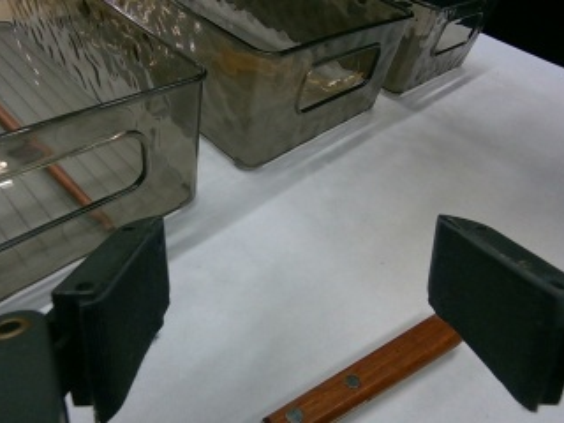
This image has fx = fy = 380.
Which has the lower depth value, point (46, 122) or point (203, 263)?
point (46, 122)
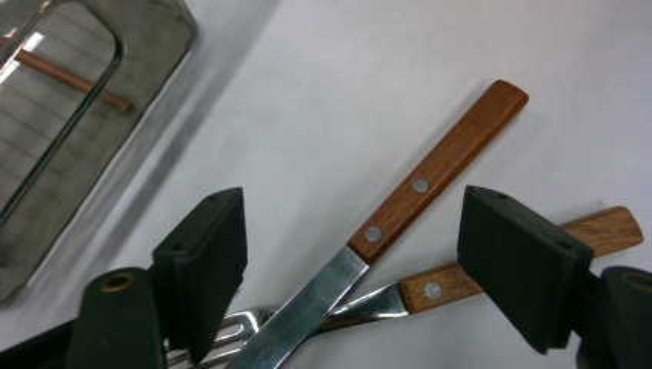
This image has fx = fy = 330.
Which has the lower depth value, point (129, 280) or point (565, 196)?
point (129, 280)
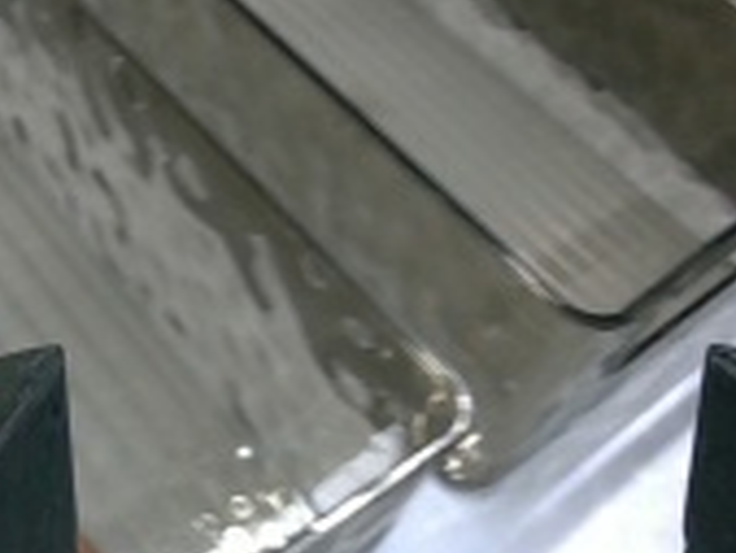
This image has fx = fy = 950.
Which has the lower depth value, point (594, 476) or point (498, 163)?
point (594, 476)
